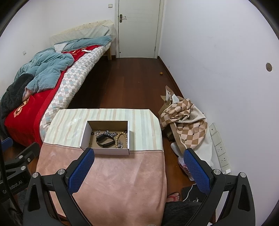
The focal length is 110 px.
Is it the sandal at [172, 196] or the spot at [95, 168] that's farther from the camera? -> The sandal at [172, 196].
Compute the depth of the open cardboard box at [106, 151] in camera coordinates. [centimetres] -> 36.1 cm.
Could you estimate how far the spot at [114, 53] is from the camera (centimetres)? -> 202.7 cm.
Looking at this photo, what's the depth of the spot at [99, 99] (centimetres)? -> 123.4 cm.
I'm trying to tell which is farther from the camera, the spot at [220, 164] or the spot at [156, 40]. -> The spot at [156, 40].
